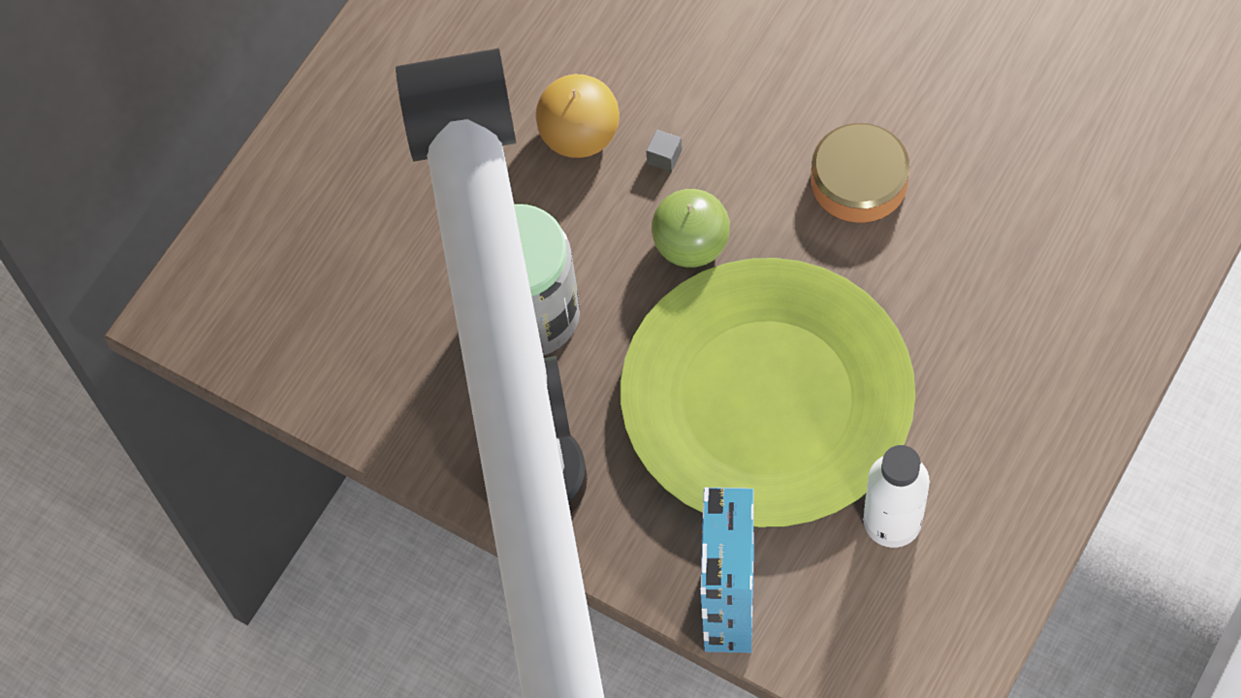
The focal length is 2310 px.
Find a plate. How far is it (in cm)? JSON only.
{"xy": [767, 388], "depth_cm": 194.8}
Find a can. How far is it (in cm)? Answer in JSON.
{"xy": [860, 173], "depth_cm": 199.5}
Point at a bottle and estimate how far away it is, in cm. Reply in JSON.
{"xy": [896, 497], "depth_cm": 180.0}
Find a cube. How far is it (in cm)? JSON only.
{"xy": [663, 150], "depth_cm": 202.8}
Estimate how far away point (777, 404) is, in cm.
194.1
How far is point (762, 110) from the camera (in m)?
2.067
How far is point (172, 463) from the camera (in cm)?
237.5
